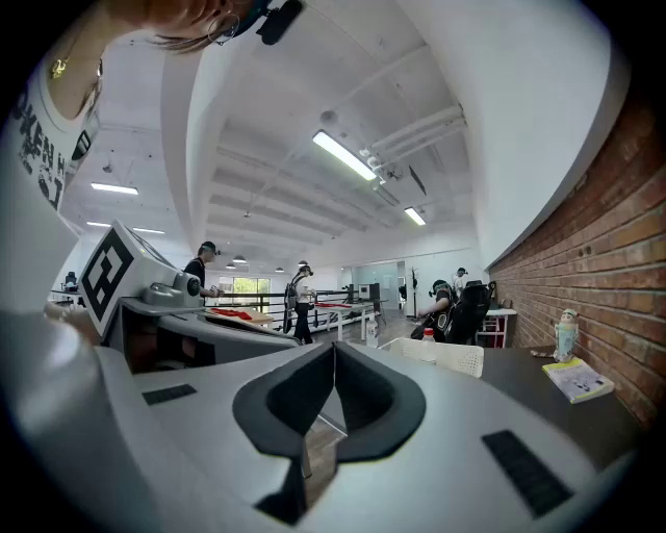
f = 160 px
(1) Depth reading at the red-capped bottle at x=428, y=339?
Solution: 0.46 metres
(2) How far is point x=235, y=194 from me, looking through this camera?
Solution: 3.56 metres
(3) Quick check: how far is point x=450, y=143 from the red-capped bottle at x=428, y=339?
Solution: 2.84 metres
